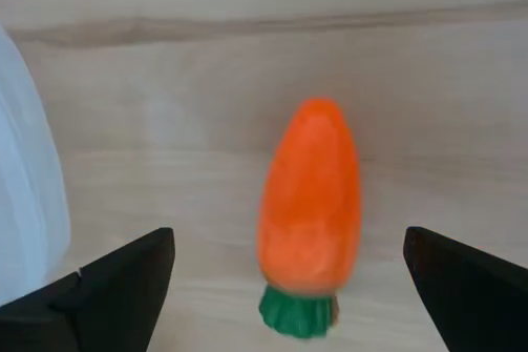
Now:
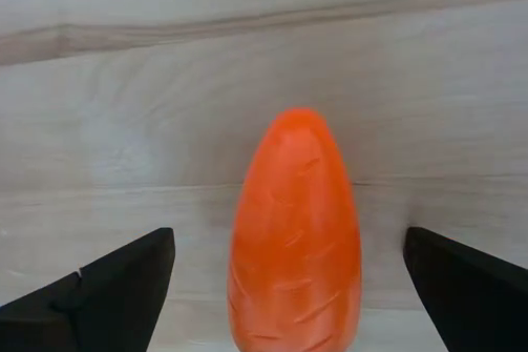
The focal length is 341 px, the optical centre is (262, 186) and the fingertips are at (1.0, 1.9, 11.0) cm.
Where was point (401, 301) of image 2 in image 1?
[392, 254]
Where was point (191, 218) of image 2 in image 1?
[230, 177]
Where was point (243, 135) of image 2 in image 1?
[274, 114]
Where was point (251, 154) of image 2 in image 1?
[280, 130]
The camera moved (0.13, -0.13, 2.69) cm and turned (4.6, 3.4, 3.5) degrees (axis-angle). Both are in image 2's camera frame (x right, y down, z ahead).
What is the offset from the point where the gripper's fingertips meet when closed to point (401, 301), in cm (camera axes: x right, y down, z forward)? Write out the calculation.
In image 1: (392, 254)
Lens distortion: small
Without the rotation = (392, 254) rotated by (-4.6, -3.4, -3.5) degrees = (376, 274)
Disparity in y = 274 - 301 = -27 px
Pixels from centre = 274 - 186 = 88 px
Depth = (focal length × move down - pixels from centre × move ahead) / disparity = (341 × (-0.13) - 88 × 2.69) / (-27) = (-44.33 - 236.72) / (-27) = -281.05 / (-27) = 10.4 cm
Right of the camera = (x - centre x) × depth / focal length = (401 - 262) × 10.4 / 341 = 4.2 cm
Down from the camera = (y - centre y) × depth / focal length = (301 - 186) × 10.4 / 341 = 3.5 cm
From the fingertips = (right, down, depth) - fingertips = (4.2, 3.5, 10.4) - (1.0, 1.9, 11.0) = (3.2, 1.6, -0.6) cm
Would closing now pinch that exact spot? maybe
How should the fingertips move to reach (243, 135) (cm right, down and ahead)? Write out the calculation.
In image 1: (274, 114)
Lens distortion: small
Without the rotation = (274, 114) rotated by (-4.6, -3.4, -3.5) degrees = (250, 142)
Disparity in x = 250 - 243 = 7 px, too small to triangulate
Depth by eye ≈ 9.8 cm
Right of the camera = (x - centre x) × depth / focal length = (243 - 262) × 9.8 / 341 = -0.5 cm
Down from the camera = (y - centre y) × depth / focal length = (135 - 186) × 9.8 / 341 = -1.5 cm
From the fingertips = (right, down, depth) - fingertips = (-0.5, -1.5, 9.8) - (1.0, 1.9, 11.0) = (-1.5, -3.4, -1.2) cm
Would closing now pinch that exact spot? no
